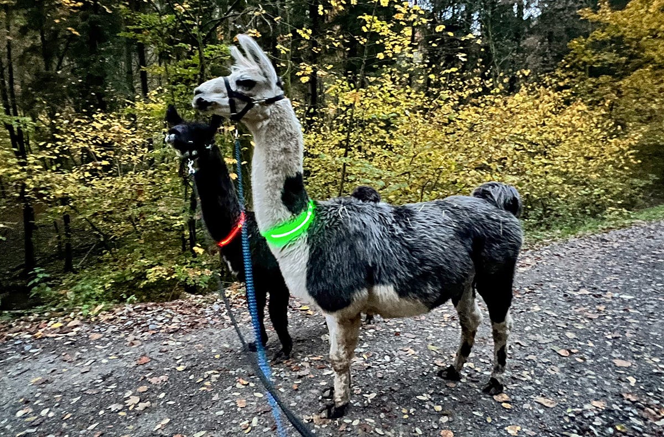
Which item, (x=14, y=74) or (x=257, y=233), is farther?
(x=14, y=74)

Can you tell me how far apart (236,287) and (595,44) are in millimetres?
17113

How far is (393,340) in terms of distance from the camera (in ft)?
14.4

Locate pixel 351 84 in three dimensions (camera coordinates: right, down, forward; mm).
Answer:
(389, -2735, 7695)

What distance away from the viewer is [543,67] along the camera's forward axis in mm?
16141

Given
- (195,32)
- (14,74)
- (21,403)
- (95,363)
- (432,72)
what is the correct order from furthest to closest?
(432,72)
(14,74)
(195,32)
(95,363)
(21,403)

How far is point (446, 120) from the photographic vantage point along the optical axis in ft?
26.5

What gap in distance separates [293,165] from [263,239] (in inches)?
54.9

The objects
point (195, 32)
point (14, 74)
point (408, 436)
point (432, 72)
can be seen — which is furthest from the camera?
point (432, 72)

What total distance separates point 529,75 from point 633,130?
4480mm

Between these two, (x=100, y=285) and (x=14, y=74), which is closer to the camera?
(x=100, y=285)

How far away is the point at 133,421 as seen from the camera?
10.3ft

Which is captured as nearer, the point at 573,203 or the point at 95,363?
the point at 95,363

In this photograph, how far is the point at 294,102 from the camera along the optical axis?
8.41 meters

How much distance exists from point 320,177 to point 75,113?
652 cm

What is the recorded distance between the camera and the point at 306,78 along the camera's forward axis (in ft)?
21.5

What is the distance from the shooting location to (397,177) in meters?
7.63

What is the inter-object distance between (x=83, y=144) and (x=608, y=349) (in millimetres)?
9406

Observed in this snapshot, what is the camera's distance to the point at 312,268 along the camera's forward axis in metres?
2.53

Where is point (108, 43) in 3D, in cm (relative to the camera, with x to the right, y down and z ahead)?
(-613, -479, 1036)

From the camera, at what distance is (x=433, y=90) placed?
8.46 meters

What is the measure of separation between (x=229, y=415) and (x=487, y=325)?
3.30 meters

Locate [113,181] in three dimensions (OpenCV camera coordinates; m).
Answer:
(-4.63, -0.78, 8.01)
